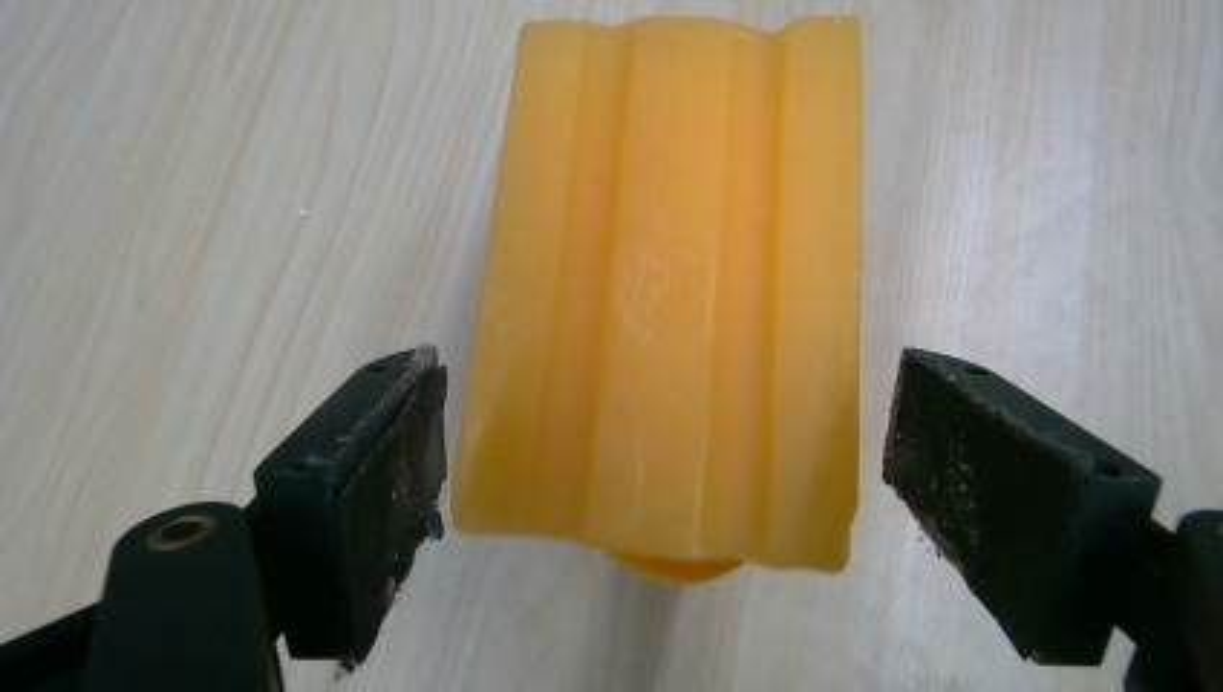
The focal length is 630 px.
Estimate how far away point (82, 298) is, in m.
0.236
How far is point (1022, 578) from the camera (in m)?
0.071
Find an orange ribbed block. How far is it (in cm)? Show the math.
Pixel: (670, 284)
Edges: (482, 296), (857, 301)
Span in the image = √((857 - 482)² + (301 - 296)²) = 375 px
Real span ≈ 6.8 cm
Distance = focal length · real span / span in the image = 630 · 6.8 / 375 = 11.4 cm
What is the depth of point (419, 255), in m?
0.221
